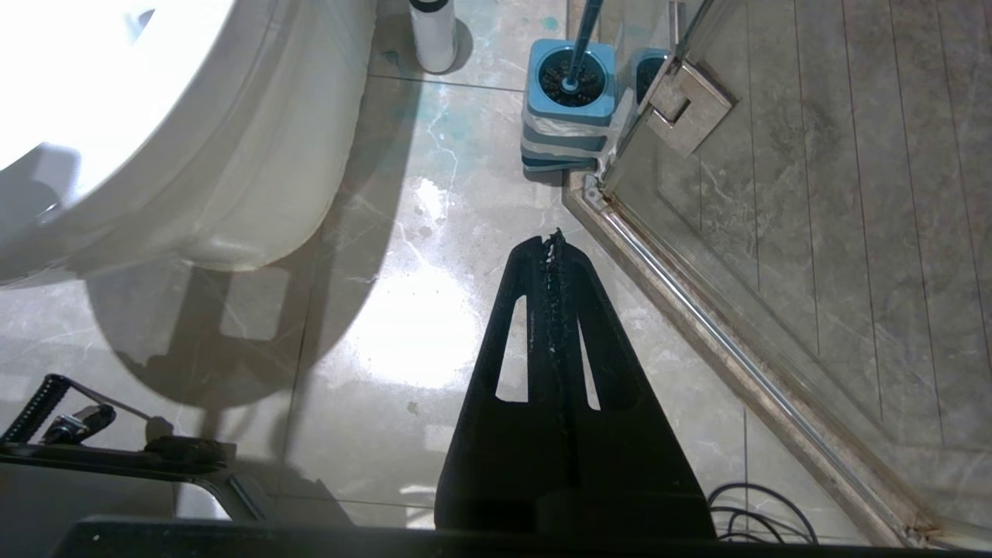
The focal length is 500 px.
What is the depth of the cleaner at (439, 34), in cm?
71.4
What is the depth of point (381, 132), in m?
0.74
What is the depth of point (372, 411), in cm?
64.0
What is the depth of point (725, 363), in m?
0.65
